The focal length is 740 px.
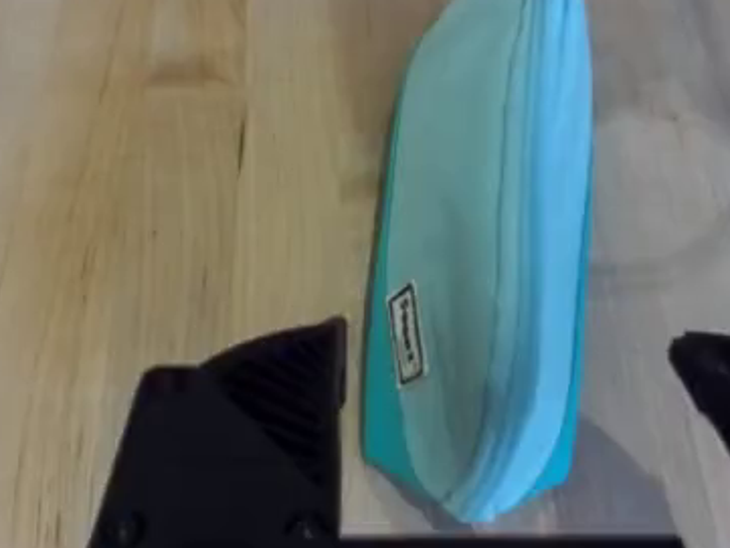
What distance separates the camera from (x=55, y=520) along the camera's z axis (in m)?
0.26

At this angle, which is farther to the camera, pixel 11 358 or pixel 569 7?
pixel 11 358

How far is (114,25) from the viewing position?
358mm

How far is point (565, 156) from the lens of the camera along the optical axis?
0.769ft

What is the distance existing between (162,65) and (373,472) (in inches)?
8.39

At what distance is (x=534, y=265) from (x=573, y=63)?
8.3 cm

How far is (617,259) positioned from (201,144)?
7.53 inches

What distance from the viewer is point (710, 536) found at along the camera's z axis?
0.27 meters

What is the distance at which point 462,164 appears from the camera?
0.23 meters

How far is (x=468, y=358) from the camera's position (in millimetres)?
215

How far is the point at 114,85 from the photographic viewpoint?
1.122ft

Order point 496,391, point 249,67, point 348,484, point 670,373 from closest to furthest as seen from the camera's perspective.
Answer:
point 496,391
point 348,484
point 670,373
point 249,67

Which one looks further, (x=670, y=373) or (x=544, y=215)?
(x=670, y=373)

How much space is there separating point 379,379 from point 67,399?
118mm

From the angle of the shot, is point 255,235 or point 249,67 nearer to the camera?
point 255,235

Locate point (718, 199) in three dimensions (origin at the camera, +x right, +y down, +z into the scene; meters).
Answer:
(0.163, -0.034, 0.342)

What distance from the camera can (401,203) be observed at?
262 millimetres

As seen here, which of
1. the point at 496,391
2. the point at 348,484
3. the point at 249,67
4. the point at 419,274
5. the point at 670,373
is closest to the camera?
the point at 496,391

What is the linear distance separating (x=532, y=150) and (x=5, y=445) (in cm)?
21.2

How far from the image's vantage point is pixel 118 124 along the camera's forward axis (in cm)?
33.3

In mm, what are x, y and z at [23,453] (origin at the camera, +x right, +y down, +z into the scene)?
(-124, 65, 266)

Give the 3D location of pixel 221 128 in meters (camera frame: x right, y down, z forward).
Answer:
(-0.066, -0.067, 0.336)

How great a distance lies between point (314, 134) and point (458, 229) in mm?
133
